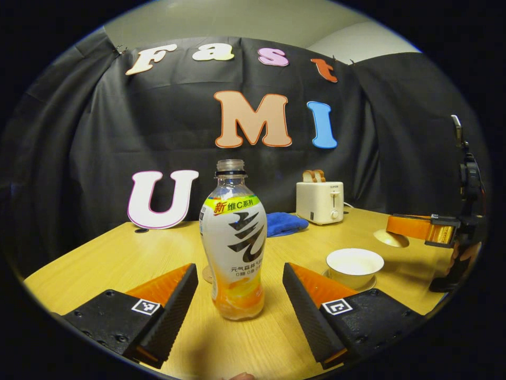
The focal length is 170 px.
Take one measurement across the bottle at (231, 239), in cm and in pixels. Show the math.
Physical size ≈ 5.3 cm
Edge pixels: (202, 239), (265, 239)
Apparent size = 265 - 202 = 63 px
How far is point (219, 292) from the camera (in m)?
0.142
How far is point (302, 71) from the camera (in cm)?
74.1
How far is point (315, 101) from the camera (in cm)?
76.1
